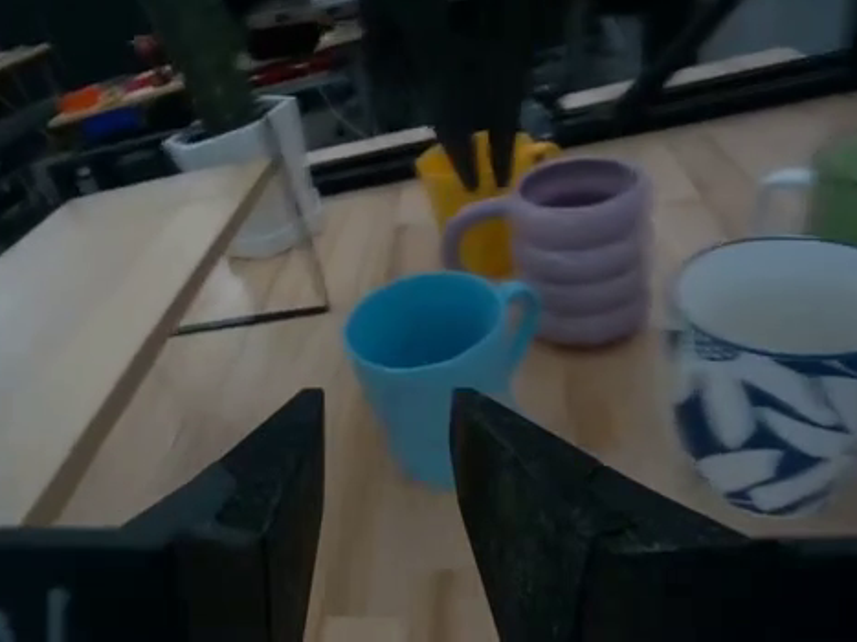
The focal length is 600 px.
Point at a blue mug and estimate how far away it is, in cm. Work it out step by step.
Pixel: (432, 338)
Endpoints: (396, 459), (459, 271)
Size in pixels = sqrt((459 - 396)^2 + (459 - 271)^2) = 198 px
Actual size: about 11.2 cm
Depth = focal length * actual size / size in pixels = 600 * 11.2 / 198 = 33.9 cm
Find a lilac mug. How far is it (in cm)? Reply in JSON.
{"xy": [573, 210], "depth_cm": 34.3}
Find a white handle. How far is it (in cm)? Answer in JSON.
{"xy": [793, 180], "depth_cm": 33.6}
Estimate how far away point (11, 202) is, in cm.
347.1
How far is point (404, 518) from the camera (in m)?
0.33
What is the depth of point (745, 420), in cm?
23.7
